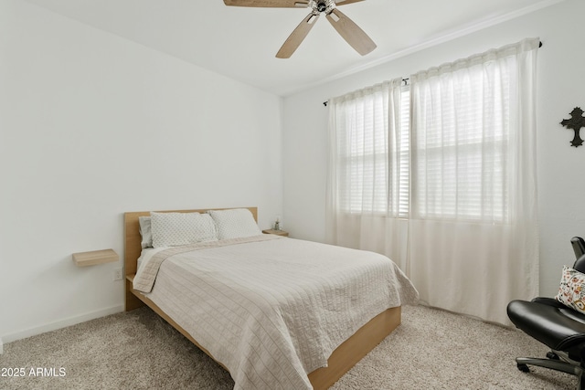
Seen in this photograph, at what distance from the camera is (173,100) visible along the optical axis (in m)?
2.97

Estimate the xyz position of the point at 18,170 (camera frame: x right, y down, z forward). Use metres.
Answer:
(-2.13, -0.19, 2.08)

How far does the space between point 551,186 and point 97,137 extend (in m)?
3.89

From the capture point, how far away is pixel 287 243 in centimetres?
281

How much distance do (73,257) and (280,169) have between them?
2710 millimetres

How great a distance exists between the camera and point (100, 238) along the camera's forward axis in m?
2.49

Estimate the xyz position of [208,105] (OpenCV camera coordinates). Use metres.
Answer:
(-1.03, -1.11, 3.30)

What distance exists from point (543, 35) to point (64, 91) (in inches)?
157

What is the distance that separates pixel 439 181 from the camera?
2.62m

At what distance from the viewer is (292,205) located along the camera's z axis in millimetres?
4062

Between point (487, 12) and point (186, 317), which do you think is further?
point (487, 12)

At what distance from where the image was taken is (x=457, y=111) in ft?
8.20

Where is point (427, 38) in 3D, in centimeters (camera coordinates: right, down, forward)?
(132, -153, 262)

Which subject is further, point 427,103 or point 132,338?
point 427,103

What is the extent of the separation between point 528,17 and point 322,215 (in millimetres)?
2766

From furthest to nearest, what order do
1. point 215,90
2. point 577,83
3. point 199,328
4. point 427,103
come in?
point 215,90, point 427,103, point 577,83, point 199,328

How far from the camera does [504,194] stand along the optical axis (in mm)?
2264

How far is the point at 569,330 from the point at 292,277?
4.79ft

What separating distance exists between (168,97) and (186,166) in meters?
0.78

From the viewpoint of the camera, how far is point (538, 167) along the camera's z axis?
85.7 inches

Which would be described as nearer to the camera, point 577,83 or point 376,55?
point 577,83

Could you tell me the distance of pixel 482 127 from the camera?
2.37m

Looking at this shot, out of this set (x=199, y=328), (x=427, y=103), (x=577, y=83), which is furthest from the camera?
(x=427, y=103)
